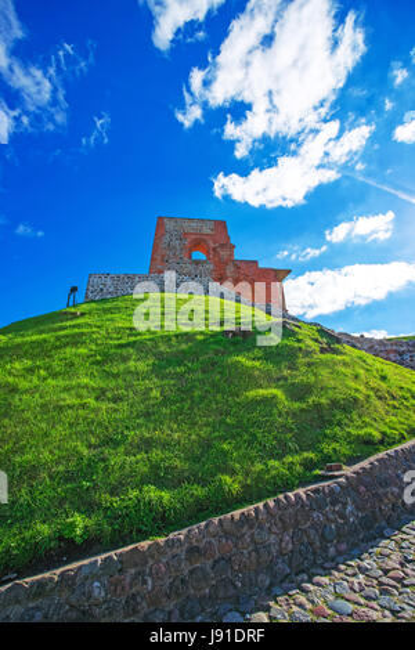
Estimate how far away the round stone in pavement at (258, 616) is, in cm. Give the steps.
Edges: (249, 617), (268, 617)
Physical size ≈ 24.0 cm
Apparent size = 268 − 249 = 19 px
Focal length ≈ 300 px
Distance = focal length × physical size ÷ apparent size = 300 × 24.0 ÷ 19 = 378.9 cm
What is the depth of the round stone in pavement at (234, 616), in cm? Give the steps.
Edges: (223, 617), (243, 617)
Physical size ≈ 25.5 cm
Apparent size = 243 − 223 = 20 px
Distance = focal length × physical size ÷ apparent size = 300 × 25.5 ÷ 20 = 382.5 cm
